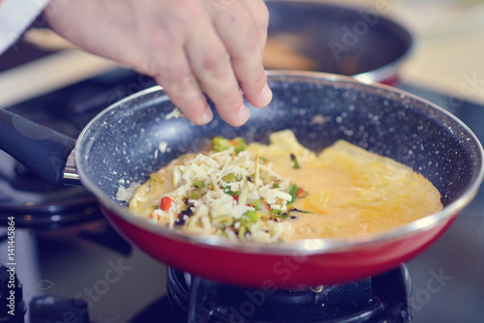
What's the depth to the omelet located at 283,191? approx. 43.1cm
